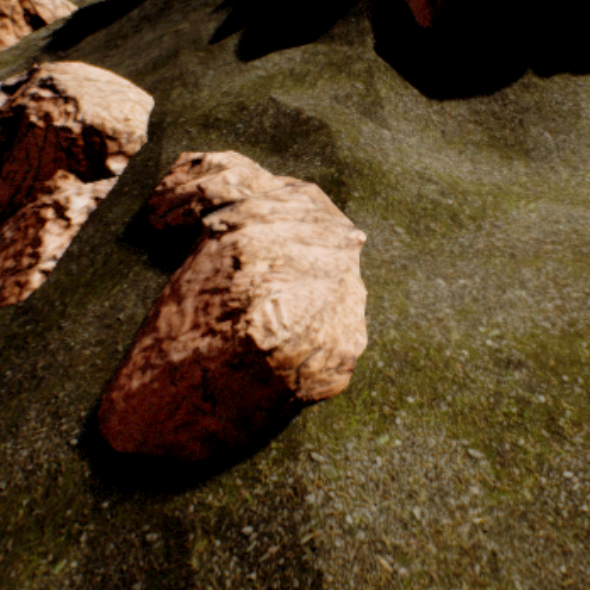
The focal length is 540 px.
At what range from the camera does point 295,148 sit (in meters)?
8.74

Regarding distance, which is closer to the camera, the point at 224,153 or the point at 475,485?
the point at 475,485

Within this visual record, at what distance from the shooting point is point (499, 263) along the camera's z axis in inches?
269

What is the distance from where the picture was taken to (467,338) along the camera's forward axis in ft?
20.1

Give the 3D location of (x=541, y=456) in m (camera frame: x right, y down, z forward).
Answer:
(2.45, 1.58, 5.33)

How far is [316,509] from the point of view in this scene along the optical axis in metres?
5.03

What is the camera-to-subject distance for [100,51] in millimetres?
17392

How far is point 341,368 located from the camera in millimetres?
5742

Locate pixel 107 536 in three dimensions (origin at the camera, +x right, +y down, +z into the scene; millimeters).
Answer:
(-1613, 2114, 5699)

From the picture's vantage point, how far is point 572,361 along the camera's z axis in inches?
230

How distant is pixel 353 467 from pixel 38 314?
5.28m

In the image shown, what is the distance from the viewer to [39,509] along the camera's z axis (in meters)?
6.16

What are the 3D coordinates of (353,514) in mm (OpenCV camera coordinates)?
(555, 1851, 5026)

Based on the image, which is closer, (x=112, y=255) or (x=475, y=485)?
(x=475, y=485)

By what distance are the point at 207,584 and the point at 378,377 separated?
7.41ft

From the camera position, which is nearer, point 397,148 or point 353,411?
point 353,411

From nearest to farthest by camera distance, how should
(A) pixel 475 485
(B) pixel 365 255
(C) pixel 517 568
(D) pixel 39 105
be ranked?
(C) pixel 517 568, (A) pixel 475 485, (B) pixel 365 255, (D) pixel 39 105

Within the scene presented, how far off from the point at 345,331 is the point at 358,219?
85.6 inches

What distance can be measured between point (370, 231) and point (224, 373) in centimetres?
299

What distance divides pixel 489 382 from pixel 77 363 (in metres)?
4.83

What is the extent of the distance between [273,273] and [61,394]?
2.83m

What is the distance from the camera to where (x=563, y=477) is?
5.20 metres

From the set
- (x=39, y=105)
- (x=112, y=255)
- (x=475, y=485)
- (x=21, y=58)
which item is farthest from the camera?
(x=21, y=58)
